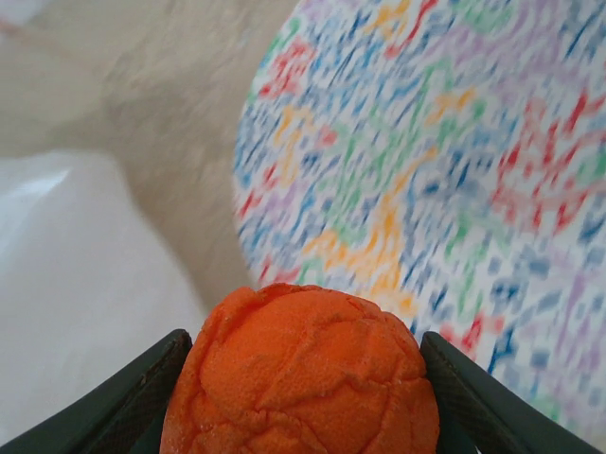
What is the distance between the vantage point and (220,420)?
7.1 centimetres

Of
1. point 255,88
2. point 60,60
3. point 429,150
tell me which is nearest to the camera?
point 429,150

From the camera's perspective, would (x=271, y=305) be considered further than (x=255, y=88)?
No

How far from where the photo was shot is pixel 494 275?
0.164 meters

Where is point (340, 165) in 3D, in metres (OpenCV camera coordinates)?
(0.022, -0.033, 0.209)

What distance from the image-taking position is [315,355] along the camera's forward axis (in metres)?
0.074

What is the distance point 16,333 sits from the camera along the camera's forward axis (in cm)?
32.4

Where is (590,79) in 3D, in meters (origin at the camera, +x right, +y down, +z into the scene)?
(0.119, -0.060, 0.152)

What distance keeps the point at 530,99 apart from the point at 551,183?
1.51 inches

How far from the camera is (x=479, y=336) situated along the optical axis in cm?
16.5

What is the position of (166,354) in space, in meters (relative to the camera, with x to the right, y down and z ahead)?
(-0.029, 0.028, 0.080)

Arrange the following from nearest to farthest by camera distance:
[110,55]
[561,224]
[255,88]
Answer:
[561,224] → [255,88] → [110,55]

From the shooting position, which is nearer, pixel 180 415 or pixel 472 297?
pixel 180 415

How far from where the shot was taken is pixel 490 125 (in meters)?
0.170

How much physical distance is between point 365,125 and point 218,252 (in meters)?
0.131

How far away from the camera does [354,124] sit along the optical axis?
206 millimetres

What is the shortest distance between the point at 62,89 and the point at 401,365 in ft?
1.509

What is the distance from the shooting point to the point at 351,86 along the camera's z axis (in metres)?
0.210

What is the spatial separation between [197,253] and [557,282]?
0.215 metres

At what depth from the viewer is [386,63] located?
200mm

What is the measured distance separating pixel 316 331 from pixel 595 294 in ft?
0.428

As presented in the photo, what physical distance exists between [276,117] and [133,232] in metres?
0.163

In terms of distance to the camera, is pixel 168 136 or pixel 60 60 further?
pixel 60 60
